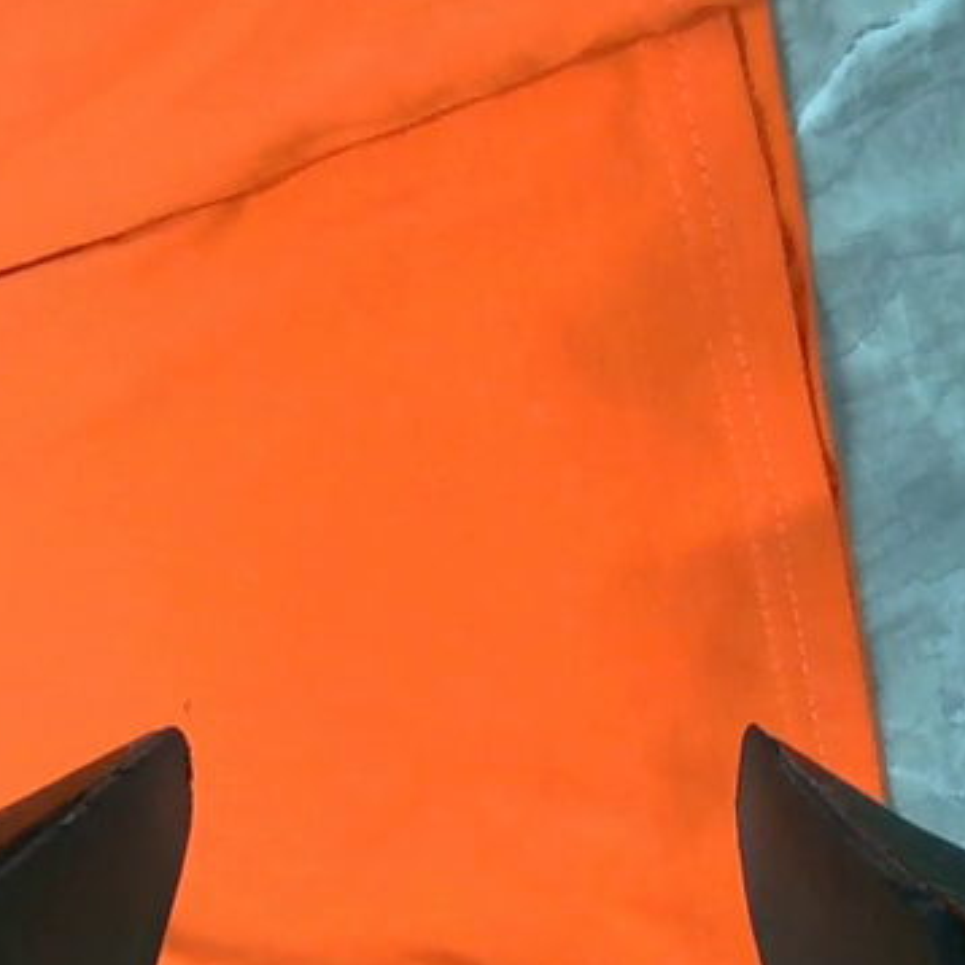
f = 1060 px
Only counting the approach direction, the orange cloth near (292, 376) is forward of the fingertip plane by 12 cm.
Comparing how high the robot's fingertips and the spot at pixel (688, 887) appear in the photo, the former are higher.
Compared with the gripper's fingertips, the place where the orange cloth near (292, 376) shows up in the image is higher.
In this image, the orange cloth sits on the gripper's left.
